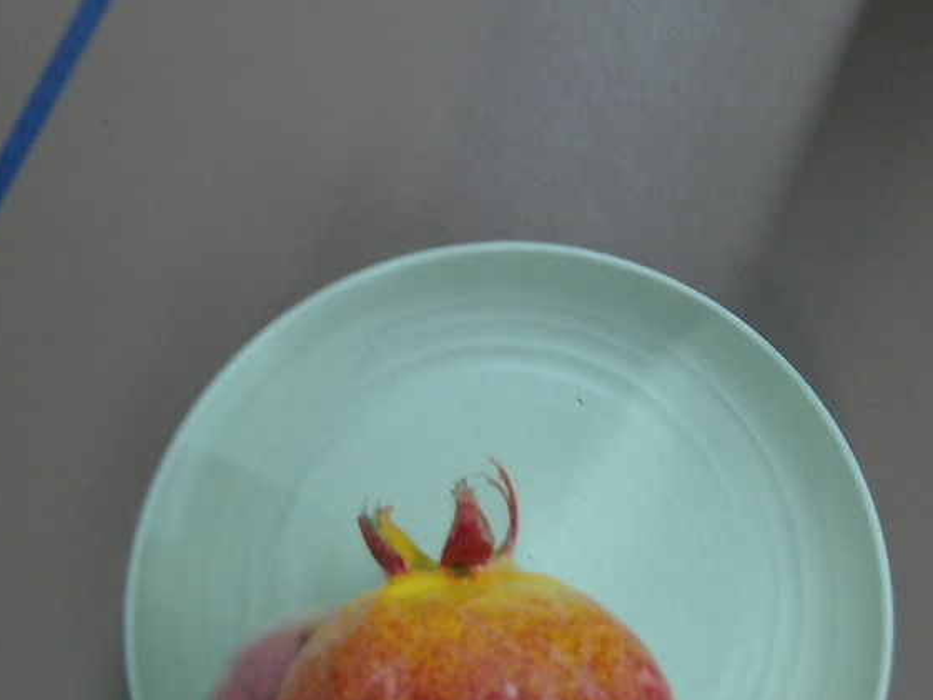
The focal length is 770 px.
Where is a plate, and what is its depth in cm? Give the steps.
Position in the image: (691, 486)
Edges: (152, 487), (865, 487)
Size in the image = 865 - 152 = 713 px
Actual size ≈ 22.0 cm
Distance from the camera = focal length * actual size / size in the image = 770 * 22.0 / 713 = 23.8 cm
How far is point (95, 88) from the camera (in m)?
0.275
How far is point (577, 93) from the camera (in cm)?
27.3
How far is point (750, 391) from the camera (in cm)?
25.0
